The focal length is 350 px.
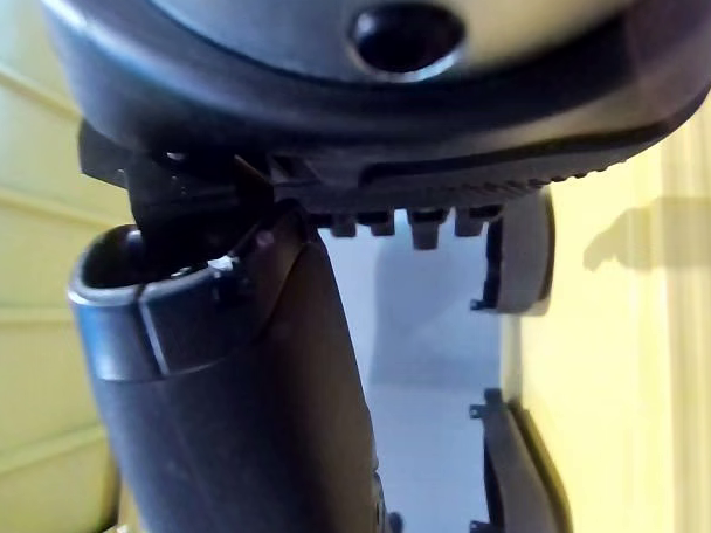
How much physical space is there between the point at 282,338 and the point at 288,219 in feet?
0.070

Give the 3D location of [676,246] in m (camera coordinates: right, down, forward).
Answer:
(0.108, -0.007, 0.115)

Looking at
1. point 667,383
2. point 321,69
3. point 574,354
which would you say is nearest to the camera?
point 321,69

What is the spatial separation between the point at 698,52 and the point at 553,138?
22 millimetres

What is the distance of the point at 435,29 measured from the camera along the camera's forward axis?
4.3 centimetres

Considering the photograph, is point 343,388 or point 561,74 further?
point 343,388

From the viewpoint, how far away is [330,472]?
66mm

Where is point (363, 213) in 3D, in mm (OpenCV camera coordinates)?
(2, -15, 99)

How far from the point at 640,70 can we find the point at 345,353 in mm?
69

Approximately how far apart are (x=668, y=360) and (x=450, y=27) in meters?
0.134

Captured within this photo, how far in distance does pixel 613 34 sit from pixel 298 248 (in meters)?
0.056

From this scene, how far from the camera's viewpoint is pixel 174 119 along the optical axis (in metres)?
0.054

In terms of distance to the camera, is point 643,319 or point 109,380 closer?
point 109,380

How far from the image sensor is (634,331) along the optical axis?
13.1cm

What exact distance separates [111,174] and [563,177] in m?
0.092

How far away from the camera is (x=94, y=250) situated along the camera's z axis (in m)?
0.064

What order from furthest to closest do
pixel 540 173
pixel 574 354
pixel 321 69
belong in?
pixel 574 354
pixel 540 173
pixel 321 69

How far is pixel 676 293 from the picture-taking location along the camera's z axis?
11.5 centimetres

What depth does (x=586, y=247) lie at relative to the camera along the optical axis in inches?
6.84

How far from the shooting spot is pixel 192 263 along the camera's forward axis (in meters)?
0.064

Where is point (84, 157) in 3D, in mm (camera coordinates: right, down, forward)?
(-55, -22, 73)

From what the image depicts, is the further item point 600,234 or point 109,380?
point 600,234

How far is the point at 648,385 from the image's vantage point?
123mm
